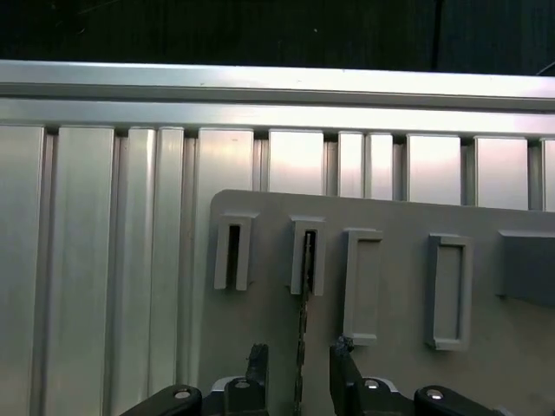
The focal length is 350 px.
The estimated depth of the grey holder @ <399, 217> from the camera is 18.7 cm.
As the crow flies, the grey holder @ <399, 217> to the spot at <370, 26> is 105.7 cm.
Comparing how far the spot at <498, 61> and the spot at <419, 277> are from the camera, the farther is the spot at <498, 61>.
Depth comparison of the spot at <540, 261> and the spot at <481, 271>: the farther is the spot at <481, 271>.
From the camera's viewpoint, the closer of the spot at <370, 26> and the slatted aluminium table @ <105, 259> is the slatted aluminium table @ <105, 259>.
